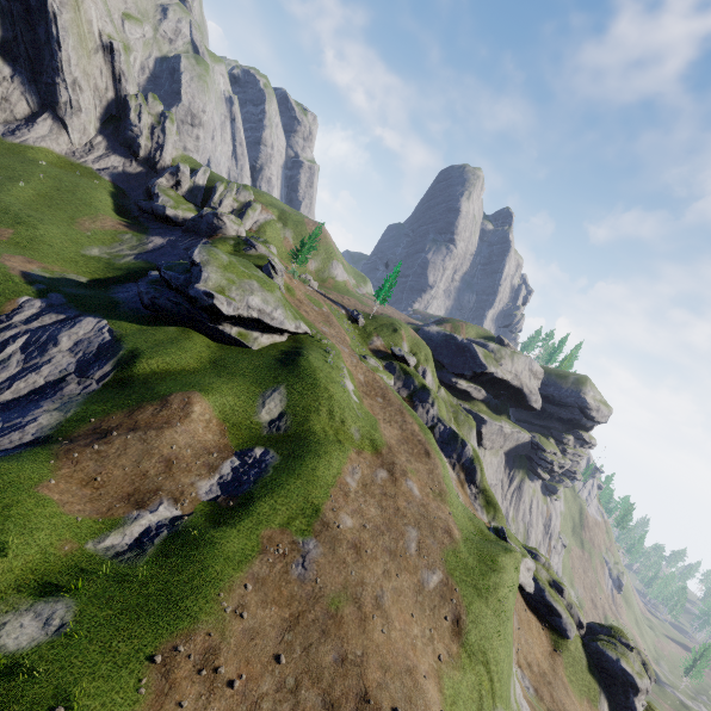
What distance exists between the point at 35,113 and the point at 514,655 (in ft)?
303

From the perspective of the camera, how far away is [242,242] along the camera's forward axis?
5327 centimetres

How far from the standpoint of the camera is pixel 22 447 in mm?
20361

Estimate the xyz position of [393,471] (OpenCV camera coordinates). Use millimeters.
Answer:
(2948, 9130, 29866)

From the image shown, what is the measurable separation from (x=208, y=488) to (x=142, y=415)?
7030 mm

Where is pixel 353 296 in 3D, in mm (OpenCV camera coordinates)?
(-348, -11747, 76375)

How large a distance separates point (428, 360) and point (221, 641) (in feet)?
178

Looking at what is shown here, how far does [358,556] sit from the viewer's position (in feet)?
68.1

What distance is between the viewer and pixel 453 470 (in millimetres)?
43957

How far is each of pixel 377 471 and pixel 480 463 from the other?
20.7 metres

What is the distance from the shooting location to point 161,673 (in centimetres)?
1279

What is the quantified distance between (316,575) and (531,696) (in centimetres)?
2238

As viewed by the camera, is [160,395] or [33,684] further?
[160,395]

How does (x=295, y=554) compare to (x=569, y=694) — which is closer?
(x=295, y=554)

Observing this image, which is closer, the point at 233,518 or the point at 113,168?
the point at 233,518

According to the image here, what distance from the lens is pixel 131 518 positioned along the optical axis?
18.5m

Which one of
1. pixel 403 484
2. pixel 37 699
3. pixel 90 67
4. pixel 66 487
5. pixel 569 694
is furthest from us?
pixel 90 67

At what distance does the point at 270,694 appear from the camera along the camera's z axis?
44.7 feet

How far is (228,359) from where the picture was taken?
32.6 metres

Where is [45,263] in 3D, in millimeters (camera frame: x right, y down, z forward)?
(-33290, -9921, 40653)

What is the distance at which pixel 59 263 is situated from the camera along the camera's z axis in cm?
4219

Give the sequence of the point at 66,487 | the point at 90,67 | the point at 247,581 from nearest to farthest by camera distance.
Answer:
the point at 247,581 → the point at 66,487 → the point at 90,67

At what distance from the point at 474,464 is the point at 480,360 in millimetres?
26407
